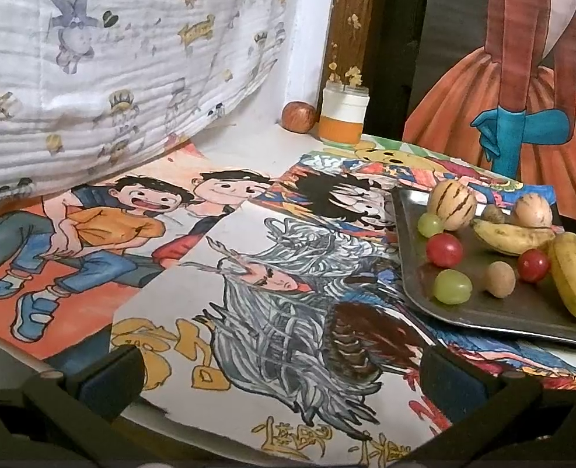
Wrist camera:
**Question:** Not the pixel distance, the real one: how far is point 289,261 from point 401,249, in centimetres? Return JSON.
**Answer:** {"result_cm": 9.2}

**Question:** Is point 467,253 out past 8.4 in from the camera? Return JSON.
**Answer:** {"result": true}

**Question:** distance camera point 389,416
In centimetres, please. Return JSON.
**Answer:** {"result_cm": 16.9}

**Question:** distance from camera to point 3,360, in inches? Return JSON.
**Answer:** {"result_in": 7.1}

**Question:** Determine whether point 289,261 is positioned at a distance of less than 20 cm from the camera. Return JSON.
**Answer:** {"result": false}

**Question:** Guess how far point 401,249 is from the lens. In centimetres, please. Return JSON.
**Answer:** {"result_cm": 33.4}

